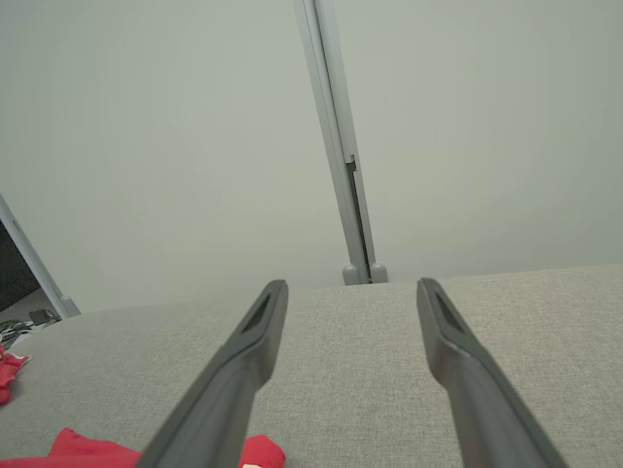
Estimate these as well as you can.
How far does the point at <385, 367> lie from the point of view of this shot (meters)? approx. 0.271 meters
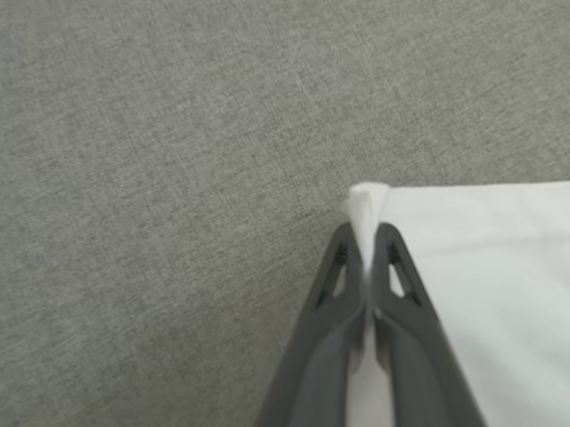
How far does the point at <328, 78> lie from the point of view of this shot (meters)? approx. 0.145 meters
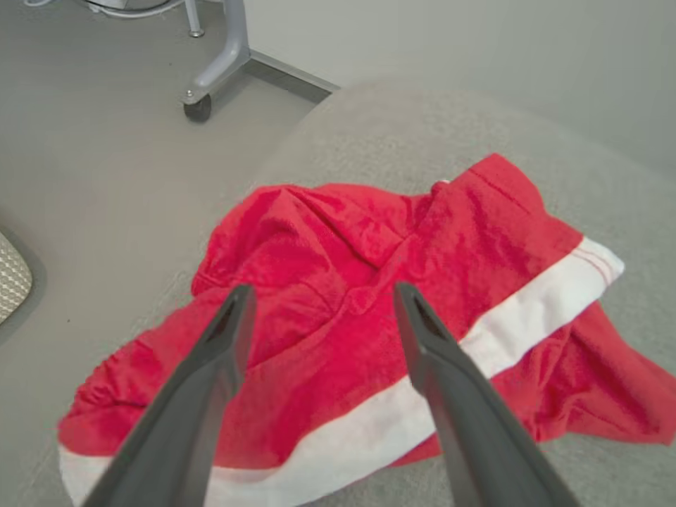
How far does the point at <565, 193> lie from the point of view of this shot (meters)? approx. 0.273 meters
